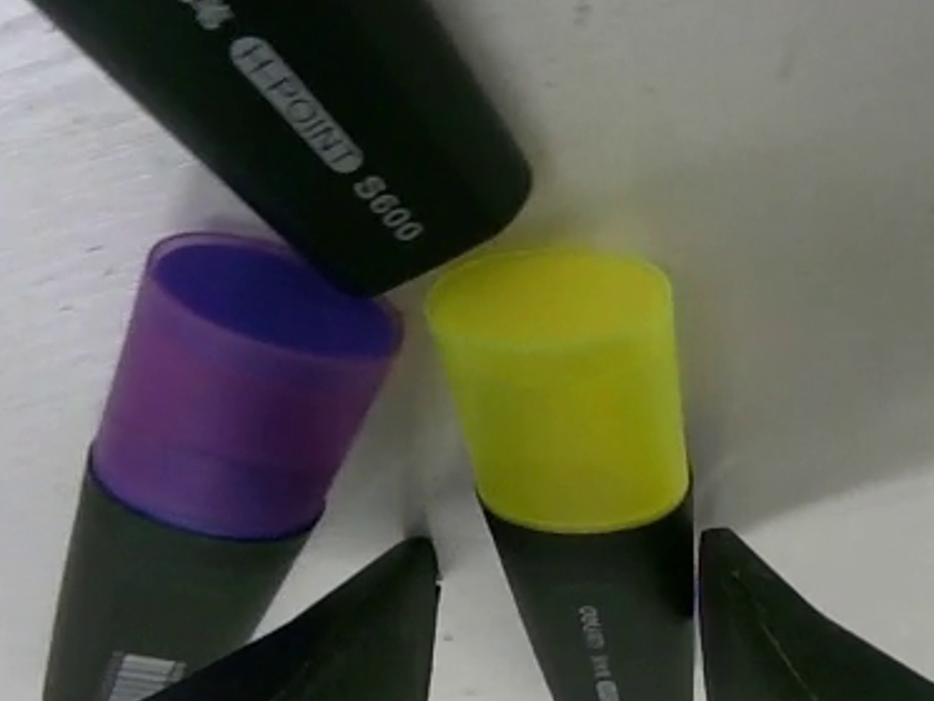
Q1. Someone faces the lens and wants the purple highlighter at (251, 371). Starting from the yellow highlighter at (557, 339), which way should they reach, their right or left?
A1. right

Q2. Someone sharing the camera's viewpoint is told to glance toward the purple highlighter at (251, 371). With 12 o'clock straight ahead, should they glance nearer 3 o'clock or 9 o'clock?
A2. 9 o'clock

